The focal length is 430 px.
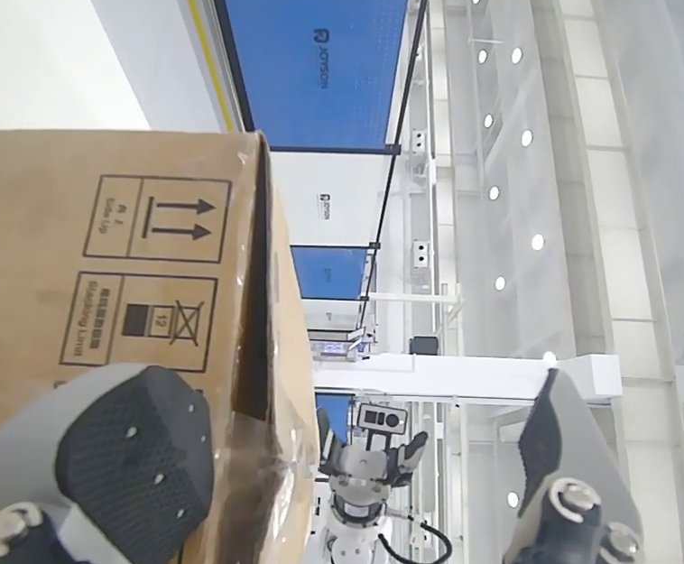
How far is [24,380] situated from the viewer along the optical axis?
0.487ft

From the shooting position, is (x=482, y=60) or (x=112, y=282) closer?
(x=112, y=282)

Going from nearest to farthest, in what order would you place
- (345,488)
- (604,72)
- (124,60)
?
(345,488) → (124,60) → (604,72)

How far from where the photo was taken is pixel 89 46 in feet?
1.084

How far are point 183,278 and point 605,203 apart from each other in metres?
7.236

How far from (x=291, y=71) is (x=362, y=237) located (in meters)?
1.849

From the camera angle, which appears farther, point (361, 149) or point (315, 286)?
point (315, 286)

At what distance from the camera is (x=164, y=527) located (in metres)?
0.097

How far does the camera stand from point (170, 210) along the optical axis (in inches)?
7.06

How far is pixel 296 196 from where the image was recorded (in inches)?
150.31

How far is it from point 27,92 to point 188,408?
257mm

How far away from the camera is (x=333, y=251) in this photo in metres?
4.583

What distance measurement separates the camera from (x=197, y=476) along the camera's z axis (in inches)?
4.47

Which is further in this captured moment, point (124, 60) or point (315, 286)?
point (315, 286)

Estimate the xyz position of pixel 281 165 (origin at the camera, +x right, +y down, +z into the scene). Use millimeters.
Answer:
(-462, -893, 3487)

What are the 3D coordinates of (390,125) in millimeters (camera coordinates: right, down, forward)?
(321, -1032, 3067)

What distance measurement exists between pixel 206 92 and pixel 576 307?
6.149 meters

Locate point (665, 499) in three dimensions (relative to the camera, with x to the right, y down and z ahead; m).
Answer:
(3.940, 2.604, 4.833)

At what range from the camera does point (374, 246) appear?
4.442 metres

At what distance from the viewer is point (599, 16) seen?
7.121 metres

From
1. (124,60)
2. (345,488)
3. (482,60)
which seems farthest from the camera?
(482,60)

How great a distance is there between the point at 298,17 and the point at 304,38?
0.381ft

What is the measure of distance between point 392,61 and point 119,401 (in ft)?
9.396
